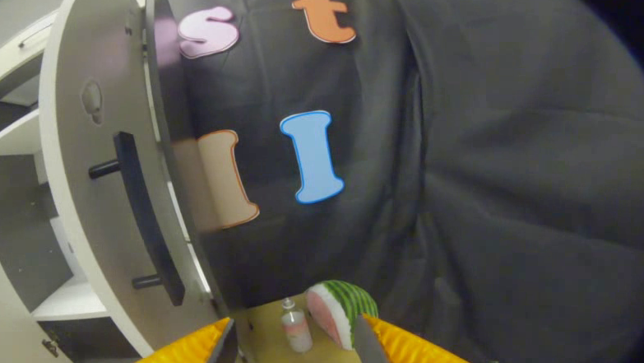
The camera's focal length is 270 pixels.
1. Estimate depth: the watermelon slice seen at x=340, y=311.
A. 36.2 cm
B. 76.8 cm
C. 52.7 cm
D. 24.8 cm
C.
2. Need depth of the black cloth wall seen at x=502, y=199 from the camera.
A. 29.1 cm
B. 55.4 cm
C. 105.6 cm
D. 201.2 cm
B.
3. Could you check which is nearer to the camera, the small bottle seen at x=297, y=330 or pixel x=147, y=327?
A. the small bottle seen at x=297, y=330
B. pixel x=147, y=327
B.
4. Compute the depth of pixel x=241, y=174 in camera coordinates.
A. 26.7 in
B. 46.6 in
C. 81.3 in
A.
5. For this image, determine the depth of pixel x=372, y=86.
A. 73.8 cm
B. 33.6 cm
A.
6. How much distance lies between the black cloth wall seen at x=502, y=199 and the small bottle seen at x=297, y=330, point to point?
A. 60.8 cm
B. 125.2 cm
A.
